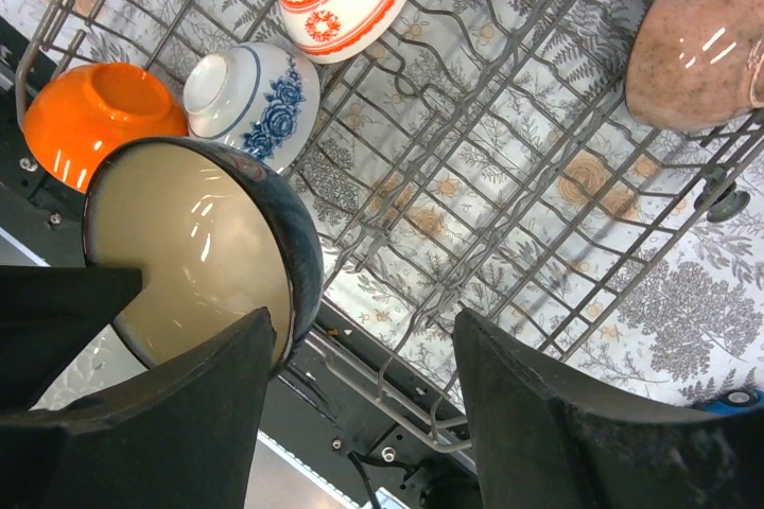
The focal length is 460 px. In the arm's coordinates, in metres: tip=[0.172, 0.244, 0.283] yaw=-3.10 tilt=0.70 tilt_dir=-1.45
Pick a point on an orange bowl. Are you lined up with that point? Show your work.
Orange bowl: pixel (96, 111)
Where the gripper would land, going straight down: (385, 227)
Error right in the image ≈ -0.192 m
Error up in the image ≈ 0.090 m
Image right, in the arm's axes = (cos(yaw), sin(yaw)) = (cos(-3.10), sin(-3.10)) = (-0.999, -0.042)
Image up, in the arm's axes = (-sin(yaw), cos(yaw)) = (0.042, -0.999)
Move = error right · image right + error up · image up = -0.192 · (-0.999, -0.042) + 0.090 · (0.042, -0.999) = (0.196, -0.082) m
Goal = tip + move = (0.172, 0.244) + (0.196, -0.082) = (0.368, 0.162) m
Length of the move = √(0.196² + (-0.082)²) = 0.212 m
Lined up (within 0.02 m)? 0.212 ≥ 0.02, so no
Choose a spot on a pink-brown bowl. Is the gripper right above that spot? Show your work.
Pink-brown bowl: pixel (695, 64)
Where the gripper would land, going straight down: (385, 227)
Error right in the image ≈ 0.199 m
Error up in the image ≈ 0.114 m
Image right, in the arm's axes = (cos(yaw), sin(yaw)) = (cos(-3.10), sin(-3.10)) = (-0.999, -0.042)
Image up, in the arm's axes = (-sin(yaw), cos(yaw)) = (0.042, -0.999)
Move = error right · image right + error up · image up = 0.199 · (-0.999, -0.042) + 0.114 · (0.042, -0.999) = (-0.194, -0.122) m
Goal = tip + move = (0.172, 0.244) + (-0.194, -0.122) = (-0.022, 0.122) m
Length of the move = √((-0.194)² + (-0.122)²) = 0.229 m
Lined up (within 0.02 m)? 0.229 ≥ 0.02, so no
